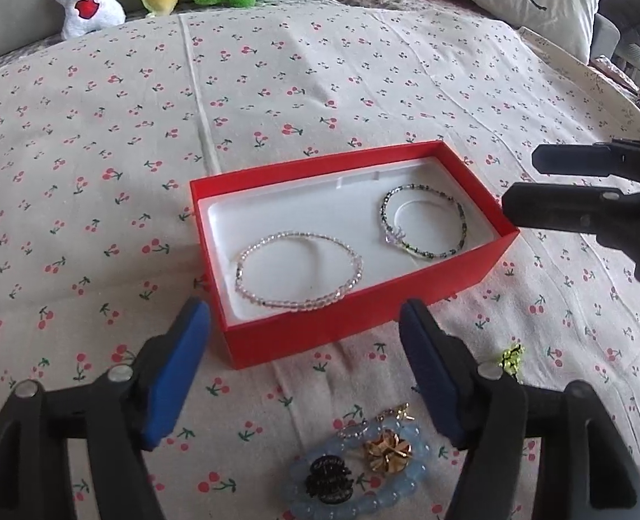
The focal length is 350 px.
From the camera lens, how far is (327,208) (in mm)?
203

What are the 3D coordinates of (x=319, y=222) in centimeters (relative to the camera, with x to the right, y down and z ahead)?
(0.0, -2.2, 19.7)

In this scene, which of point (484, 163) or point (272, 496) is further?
point (484, 163)

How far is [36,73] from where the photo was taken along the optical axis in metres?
0.254

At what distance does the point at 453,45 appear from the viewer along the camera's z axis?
0.430m

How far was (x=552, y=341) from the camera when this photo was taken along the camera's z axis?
20.1cm

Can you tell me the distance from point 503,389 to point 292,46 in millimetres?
394

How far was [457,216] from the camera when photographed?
21.5cm

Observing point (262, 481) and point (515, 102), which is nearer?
point (262, 481)

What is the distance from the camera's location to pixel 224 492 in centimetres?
13.7

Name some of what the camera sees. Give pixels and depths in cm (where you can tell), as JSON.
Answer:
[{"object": "red box", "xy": [362, 313], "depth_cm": 17.2}, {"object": "light blue bead bracelet", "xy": [356, 478]}, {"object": "dark green bead bracelet", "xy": [424, 221]}, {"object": "clear bead bracelet", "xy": [299, 270]}]

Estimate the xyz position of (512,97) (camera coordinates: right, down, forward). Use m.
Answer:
(0.282, -0.223, 0.398)

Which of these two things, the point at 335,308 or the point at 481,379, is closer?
the point at 481,379

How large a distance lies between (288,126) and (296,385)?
0.690 ft

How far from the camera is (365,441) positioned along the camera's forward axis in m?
0.163

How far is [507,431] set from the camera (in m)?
0.058

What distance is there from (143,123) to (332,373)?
0.275 metres

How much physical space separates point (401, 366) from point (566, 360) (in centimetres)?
12.8
